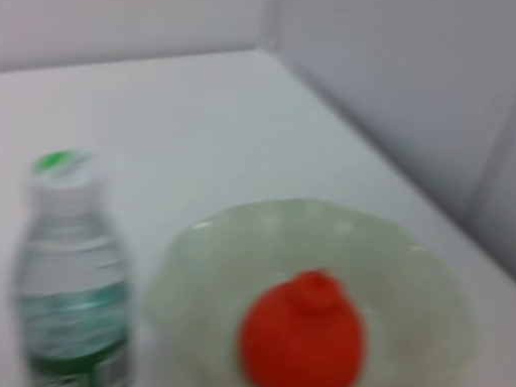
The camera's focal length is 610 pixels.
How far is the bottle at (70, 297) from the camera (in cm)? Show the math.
Physical size: about 5.4 cm
Opposite edges: (15, 298), (129, 297)
Size in pixels = sqrt((129 - 15)^2 + (298 - 297)^2) = 114 px
Distance = focal length * physical size / size in pixels = 610 * 5.4 / 114 = 28.9 cm
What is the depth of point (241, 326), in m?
0.404
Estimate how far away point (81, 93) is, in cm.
68.6
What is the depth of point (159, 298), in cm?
40.2
